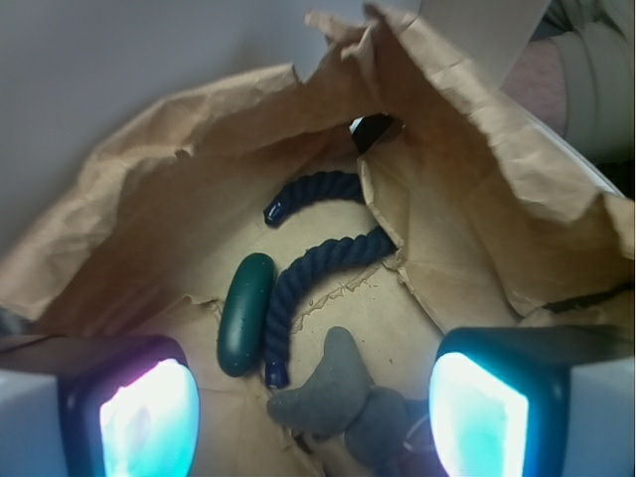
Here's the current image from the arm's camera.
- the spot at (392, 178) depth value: 8.6 inches
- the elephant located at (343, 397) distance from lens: 6.1 inches
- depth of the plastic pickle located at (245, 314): 7.1 inches
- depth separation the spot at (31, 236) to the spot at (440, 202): 4.1 inches
